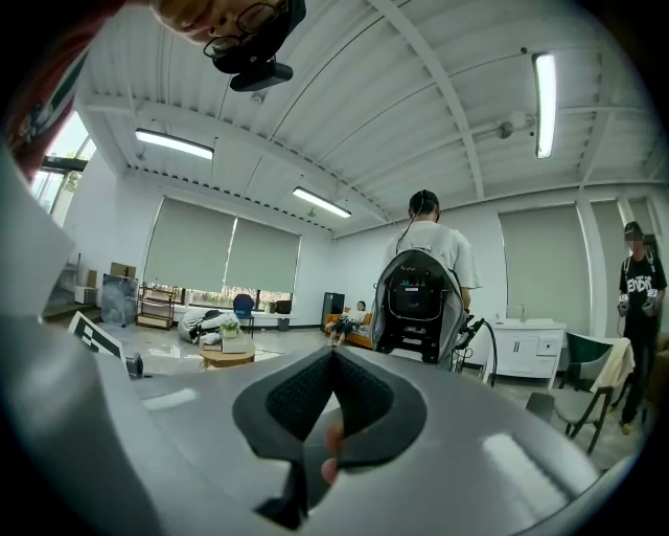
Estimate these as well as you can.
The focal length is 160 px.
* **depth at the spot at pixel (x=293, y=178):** 2.338 m
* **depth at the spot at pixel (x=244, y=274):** 3.216 m
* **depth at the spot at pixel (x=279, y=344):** 2.555 m
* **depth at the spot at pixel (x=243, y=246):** 3.201 m
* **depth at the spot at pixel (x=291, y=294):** 3.886 m
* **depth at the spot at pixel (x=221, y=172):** 2.075 m
